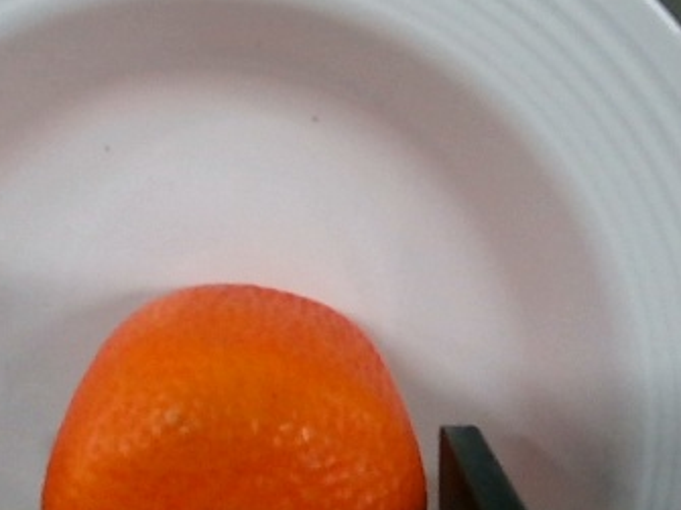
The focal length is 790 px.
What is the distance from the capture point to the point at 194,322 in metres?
0.139

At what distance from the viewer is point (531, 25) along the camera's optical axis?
144 mm

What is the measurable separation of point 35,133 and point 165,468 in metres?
0.074

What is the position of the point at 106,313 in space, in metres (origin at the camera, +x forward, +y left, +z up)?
(0.167, 0.050, -0.013)

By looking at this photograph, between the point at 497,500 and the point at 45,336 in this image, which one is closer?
the point at 497,500

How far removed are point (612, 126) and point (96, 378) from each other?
4.07 inches

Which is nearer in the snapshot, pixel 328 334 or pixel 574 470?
pixel 328 334

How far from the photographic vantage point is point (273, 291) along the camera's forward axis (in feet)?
0.527

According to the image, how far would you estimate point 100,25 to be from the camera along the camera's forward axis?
0.145m

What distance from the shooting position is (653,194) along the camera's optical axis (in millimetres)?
150

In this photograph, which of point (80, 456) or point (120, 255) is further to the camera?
point (120, 255)

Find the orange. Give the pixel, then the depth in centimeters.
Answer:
[234, 482], 12.3 centimeters

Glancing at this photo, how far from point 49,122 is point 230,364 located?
66 millimetres

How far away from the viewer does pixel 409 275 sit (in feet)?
0.554

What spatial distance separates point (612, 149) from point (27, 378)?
0.127 m

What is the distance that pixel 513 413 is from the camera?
0.172 meters

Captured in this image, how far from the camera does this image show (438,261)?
16.8 centimetres

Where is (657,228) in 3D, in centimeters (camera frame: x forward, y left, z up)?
(15.1, -5.8, 0.5)
